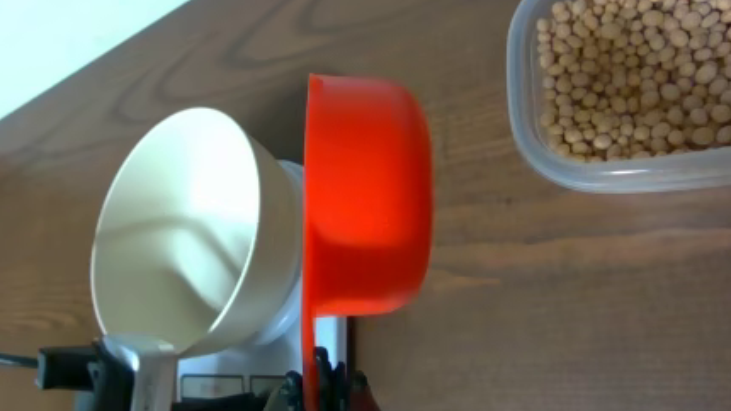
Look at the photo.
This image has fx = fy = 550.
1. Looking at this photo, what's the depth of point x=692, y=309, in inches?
10.6 inches
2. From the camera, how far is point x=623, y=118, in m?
0.258 metres
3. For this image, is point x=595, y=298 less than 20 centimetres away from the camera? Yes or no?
No
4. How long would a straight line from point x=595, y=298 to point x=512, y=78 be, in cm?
11.9 centimetres
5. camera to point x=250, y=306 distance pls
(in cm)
30.8 centimetres
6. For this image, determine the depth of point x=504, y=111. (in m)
0.351 metres
